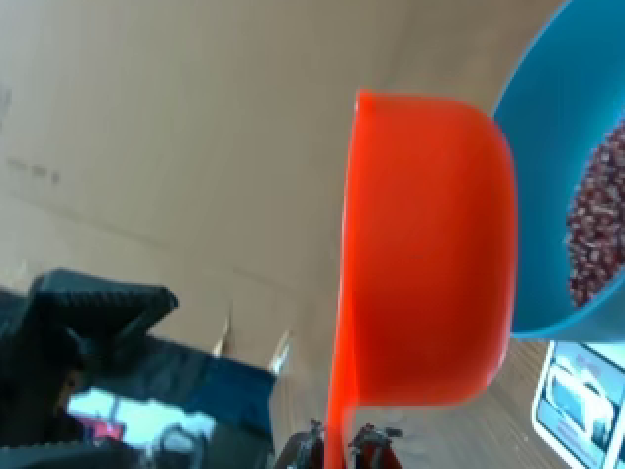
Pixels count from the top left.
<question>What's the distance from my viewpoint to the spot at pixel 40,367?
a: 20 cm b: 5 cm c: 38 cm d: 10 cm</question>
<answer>c: 38 cm</answer>
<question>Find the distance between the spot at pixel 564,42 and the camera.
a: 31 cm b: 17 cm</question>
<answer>a: 31 cm</answer>
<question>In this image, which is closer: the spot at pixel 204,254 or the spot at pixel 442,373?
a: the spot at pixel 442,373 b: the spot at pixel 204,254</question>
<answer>a: the spot at pixel 442,373</answer>
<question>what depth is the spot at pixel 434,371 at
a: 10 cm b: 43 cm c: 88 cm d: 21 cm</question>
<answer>a: 10 cm</answer>
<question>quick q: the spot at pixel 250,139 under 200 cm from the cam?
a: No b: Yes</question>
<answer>b: Yes</answer>
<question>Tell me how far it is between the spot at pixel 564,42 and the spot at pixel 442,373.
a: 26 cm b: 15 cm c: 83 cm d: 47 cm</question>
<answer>a: 26 cm</answer>
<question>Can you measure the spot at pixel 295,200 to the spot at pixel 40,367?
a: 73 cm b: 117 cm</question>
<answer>a: 73 cm</answer>
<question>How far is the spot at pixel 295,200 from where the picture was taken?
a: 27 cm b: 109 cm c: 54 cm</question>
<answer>b: 109 cm</answer>
